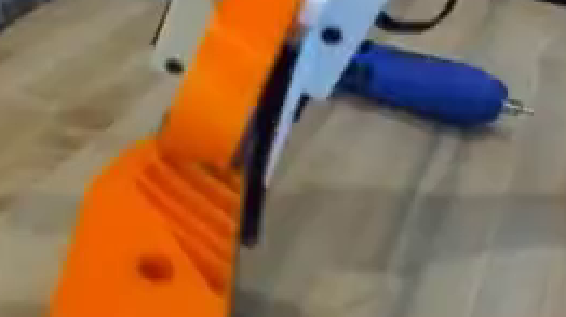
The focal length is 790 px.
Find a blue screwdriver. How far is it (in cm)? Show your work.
Location: (424, 80)
Edges: (423, 118), (442, 58)
Size in the image = sqrt((442 - 423)^2 + (118 - 58)^2) = 63 px
Actual size: about 4.7 cm
Depth = focal length * actual size / size in the image = 790 * 4.7 / 63 = 58.9 cm
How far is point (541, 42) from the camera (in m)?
0.78
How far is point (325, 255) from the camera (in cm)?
47.2
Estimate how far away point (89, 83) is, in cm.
63.2
